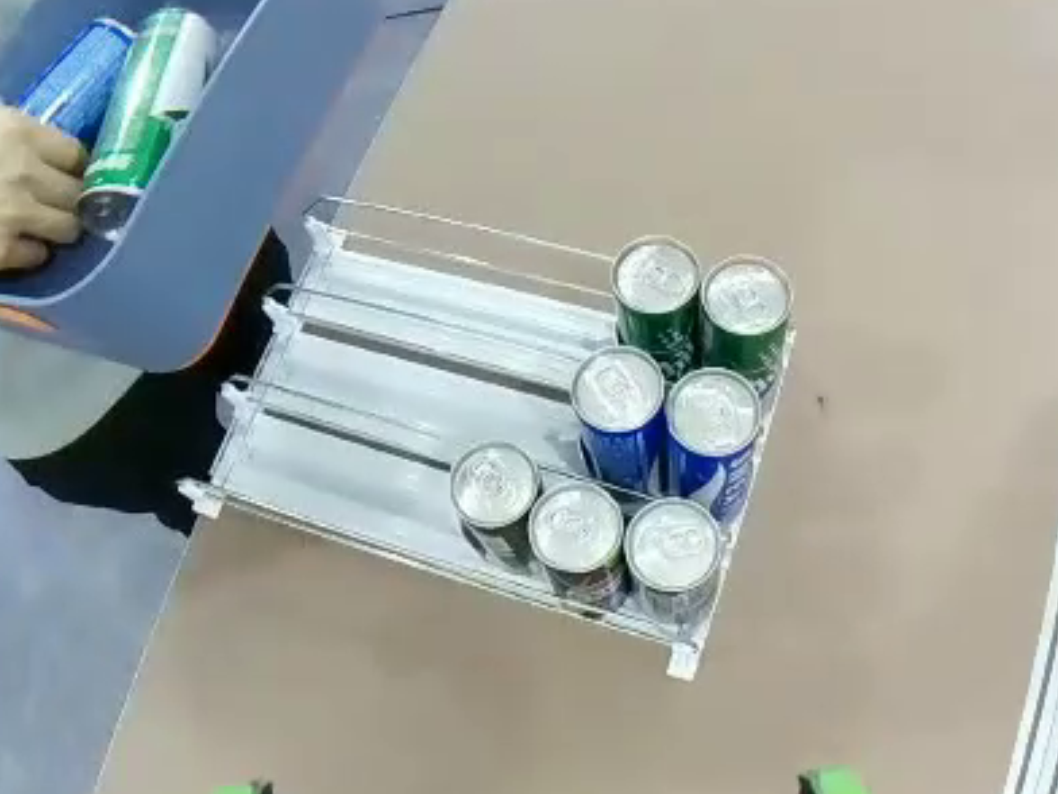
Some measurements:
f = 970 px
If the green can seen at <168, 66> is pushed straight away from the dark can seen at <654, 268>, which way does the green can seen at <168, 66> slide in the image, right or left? left
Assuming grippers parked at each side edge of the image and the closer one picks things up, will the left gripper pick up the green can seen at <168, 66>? yes
